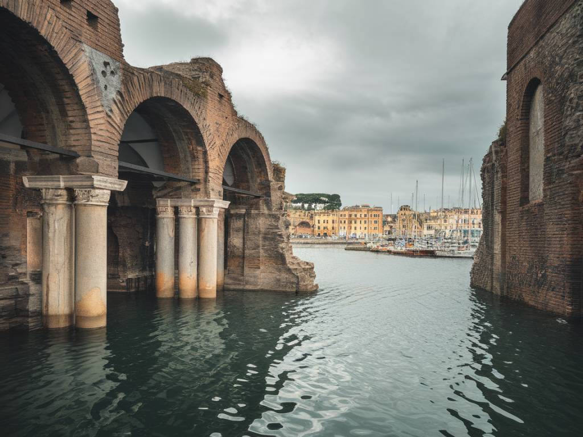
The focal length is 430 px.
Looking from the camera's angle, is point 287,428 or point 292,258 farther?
point 292,258

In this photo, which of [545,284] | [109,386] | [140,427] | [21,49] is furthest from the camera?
[545,284]

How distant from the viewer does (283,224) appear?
16.7m

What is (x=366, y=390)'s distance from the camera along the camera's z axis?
6.10 meters

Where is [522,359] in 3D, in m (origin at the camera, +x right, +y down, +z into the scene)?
(4.09, 2.50, 7.61)

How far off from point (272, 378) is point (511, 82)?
13.2 m

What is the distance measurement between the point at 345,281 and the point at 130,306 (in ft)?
40.4

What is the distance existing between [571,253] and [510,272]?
13.7ft

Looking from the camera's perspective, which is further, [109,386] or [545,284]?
[545,284]

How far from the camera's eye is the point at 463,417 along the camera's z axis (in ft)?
17.1

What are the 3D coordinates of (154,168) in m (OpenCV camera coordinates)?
(-4.30, -1.58, 13.49)

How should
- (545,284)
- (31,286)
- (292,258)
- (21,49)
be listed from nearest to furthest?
(21,49) → (31,286) → (545,284) → (292,258)

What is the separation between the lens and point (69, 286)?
27.6 feet

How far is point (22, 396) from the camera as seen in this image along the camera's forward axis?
5559mm

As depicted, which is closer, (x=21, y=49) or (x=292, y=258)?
(x=21, y=49)

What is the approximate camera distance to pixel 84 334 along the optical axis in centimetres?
823

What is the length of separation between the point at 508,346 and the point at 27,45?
10.5 metres

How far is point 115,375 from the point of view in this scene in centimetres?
644

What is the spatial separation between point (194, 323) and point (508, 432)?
7162 mm

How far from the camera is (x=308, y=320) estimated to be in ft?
36.3

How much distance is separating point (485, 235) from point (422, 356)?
10223 mm

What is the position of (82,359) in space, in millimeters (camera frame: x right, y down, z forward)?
(-3407, 2304, 7000)

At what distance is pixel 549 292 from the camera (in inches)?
436
